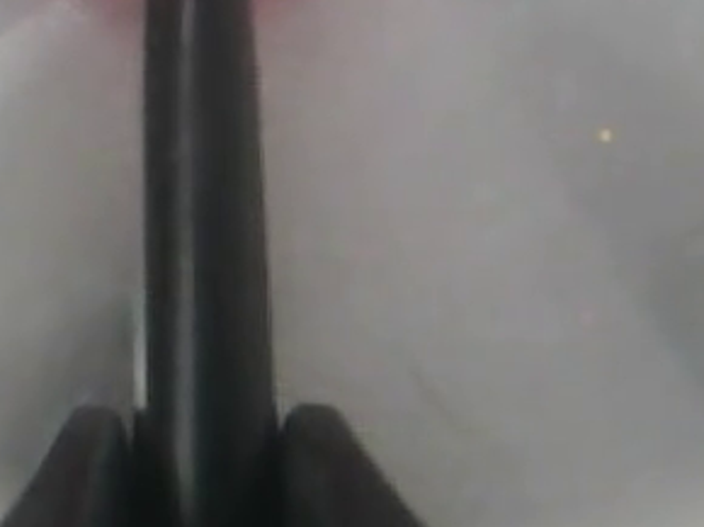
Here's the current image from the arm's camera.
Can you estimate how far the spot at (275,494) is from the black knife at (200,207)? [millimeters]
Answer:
36 mm
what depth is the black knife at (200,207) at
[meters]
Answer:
0.123 m
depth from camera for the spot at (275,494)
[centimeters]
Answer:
9.8 cm
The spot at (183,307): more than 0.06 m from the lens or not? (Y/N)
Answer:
Y
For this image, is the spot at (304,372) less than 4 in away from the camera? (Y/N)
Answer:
N
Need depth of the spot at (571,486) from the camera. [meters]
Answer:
0.155 m
